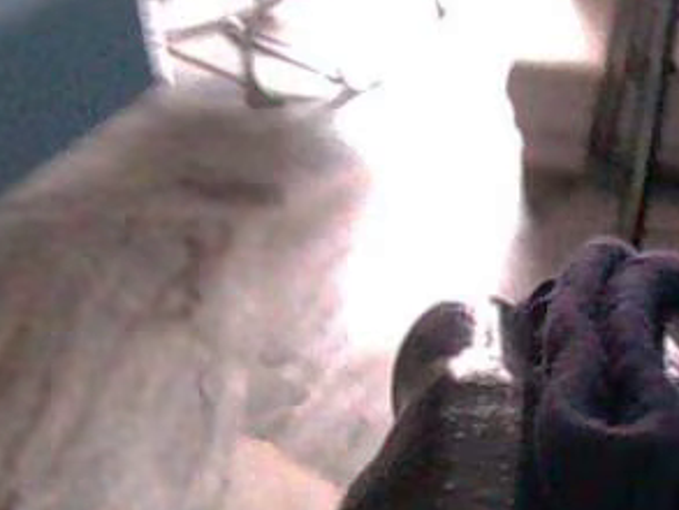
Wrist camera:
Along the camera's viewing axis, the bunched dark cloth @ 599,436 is 5.9cm out.
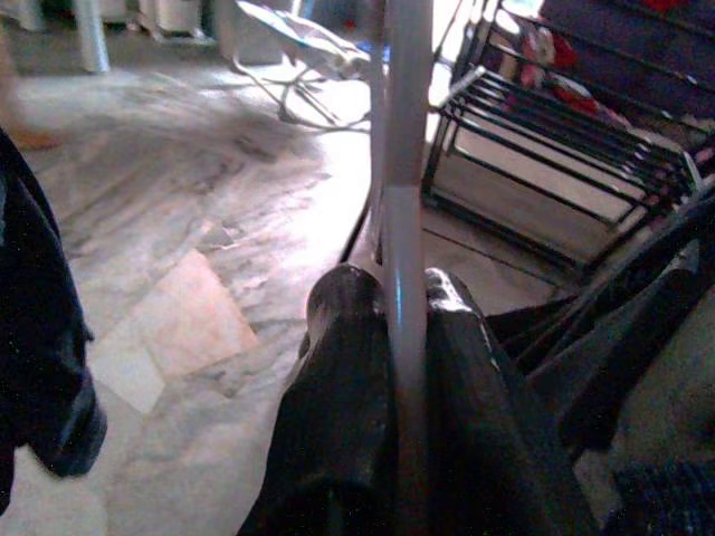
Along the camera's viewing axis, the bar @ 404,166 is 7.3cm out.
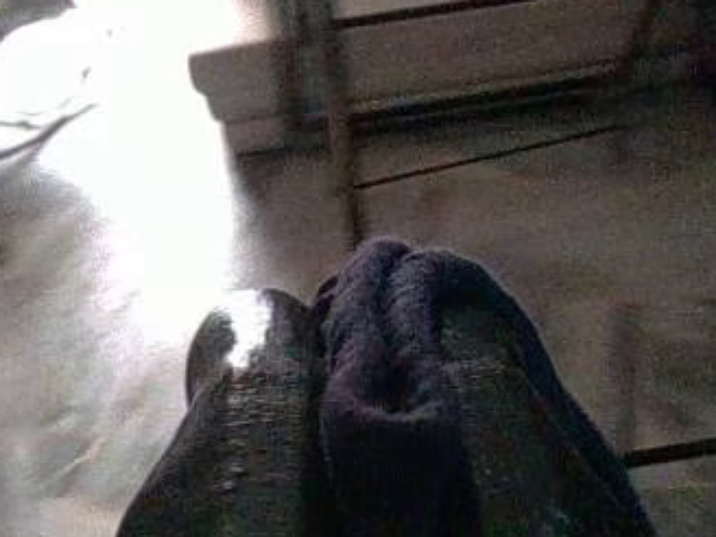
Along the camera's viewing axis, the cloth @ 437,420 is 6.3cm out.
